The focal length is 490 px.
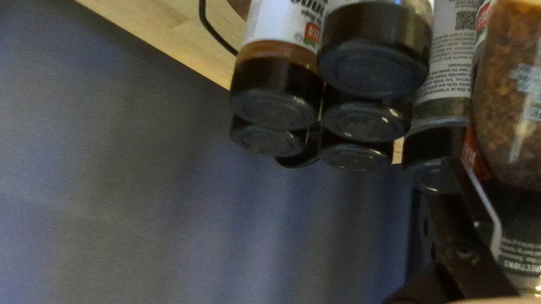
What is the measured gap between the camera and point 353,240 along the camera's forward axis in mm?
855

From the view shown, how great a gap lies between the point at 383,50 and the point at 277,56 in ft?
0.20

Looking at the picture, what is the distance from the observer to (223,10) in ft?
1.35

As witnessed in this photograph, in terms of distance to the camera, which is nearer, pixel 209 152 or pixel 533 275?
pixel 533 275

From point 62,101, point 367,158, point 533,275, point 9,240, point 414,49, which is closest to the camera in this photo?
point 533,275

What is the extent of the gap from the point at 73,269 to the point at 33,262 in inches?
1.61

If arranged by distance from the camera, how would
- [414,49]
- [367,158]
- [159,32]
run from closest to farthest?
[414,49] < [367,158] < [159,32]

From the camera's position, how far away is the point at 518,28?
0.353 feet

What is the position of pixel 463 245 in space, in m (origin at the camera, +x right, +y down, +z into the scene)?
(0.046, 0.022, 0.111)

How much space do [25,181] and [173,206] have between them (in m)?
0.17

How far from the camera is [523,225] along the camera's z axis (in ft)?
0.40

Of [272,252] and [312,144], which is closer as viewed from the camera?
[312,144]

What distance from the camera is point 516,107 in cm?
11.4

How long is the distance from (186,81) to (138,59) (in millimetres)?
68

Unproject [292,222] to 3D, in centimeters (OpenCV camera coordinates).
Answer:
(3.6, 11.1, 77.2)

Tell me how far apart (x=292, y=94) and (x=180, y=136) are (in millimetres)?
462

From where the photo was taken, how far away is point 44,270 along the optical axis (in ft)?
1.81

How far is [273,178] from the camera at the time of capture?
757 mm

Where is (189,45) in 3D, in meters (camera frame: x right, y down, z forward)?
(-0.075, -0.101, 0.481)

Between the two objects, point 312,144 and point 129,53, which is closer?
point 312,144

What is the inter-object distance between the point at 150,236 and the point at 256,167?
0.614 feet

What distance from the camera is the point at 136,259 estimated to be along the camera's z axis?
61.6cm

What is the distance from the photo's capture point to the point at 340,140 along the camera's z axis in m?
0.27
